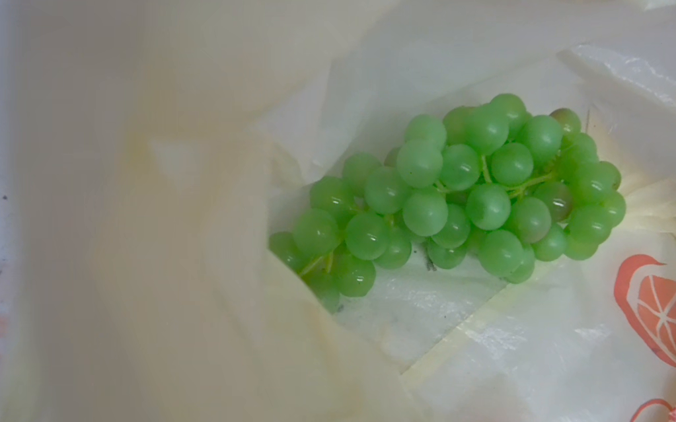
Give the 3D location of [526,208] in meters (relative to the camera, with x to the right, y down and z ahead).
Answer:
(0.079, -0.001, 0.176)

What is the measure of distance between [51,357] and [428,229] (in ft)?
0.453

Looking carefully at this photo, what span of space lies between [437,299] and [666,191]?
0.149 m

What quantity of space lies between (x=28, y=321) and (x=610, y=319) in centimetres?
25.3

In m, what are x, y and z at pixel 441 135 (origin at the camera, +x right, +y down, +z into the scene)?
(0.043, -0.028, 0.179)

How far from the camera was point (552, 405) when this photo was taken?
186 millimetres

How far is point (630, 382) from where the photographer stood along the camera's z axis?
0.644 ft

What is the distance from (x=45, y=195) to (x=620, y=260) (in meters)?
0.272

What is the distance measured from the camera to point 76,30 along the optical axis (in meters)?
0.229

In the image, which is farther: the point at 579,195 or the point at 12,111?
the point at 12,111

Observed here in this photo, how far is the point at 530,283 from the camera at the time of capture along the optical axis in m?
0.212

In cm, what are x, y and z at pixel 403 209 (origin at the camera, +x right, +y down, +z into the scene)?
(2.7, 0.0, 17.5)

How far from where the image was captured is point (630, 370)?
0.653 ft

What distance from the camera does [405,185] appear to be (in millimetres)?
176

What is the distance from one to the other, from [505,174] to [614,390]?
0.120 meters

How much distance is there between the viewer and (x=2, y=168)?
20.3 cm

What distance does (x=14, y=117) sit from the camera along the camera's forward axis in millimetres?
214

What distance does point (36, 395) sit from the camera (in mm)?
166
